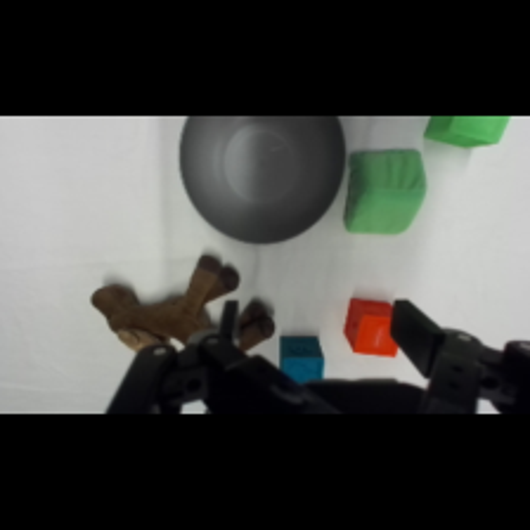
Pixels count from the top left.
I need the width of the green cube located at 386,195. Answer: 0.080 m.
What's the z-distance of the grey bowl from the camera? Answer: 0.356 m.
